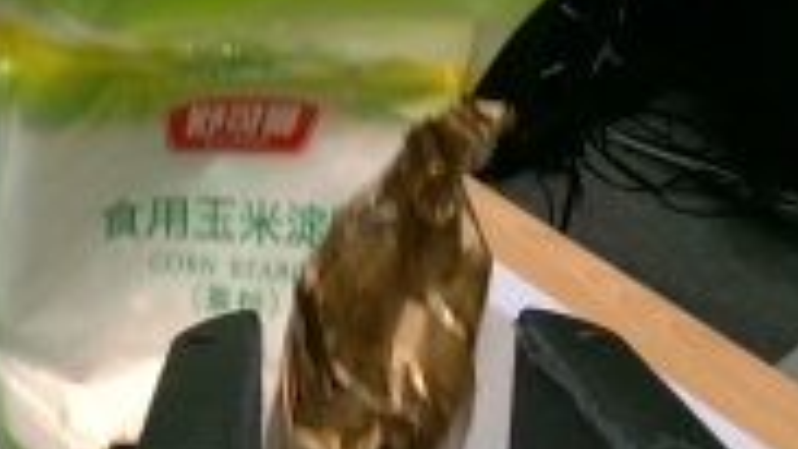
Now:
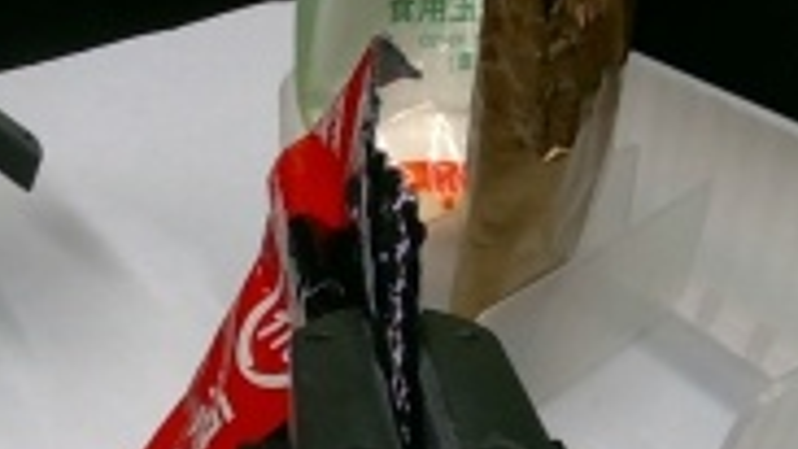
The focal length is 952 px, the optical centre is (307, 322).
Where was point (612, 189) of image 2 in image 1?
hidden
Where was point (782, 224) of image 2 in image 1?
out of view
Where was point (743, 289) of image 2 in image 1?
out of view
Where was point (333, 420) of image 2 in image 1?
on the gripper
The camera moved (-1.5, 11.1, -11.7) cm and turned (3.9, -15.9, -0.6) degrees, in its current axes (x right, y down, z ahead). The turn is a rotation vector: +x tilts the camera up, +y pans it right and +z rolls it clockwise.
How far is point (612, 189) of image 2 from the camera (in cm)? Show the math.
Same point in image 1: hidden, so can't triangulate
Estimated depth ≈ 38.4 cm
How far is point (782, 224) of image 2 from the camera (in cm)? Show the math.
Same point in image 1: out of view, so can't triangulate
Estimated depth ≈ 33.8 cm
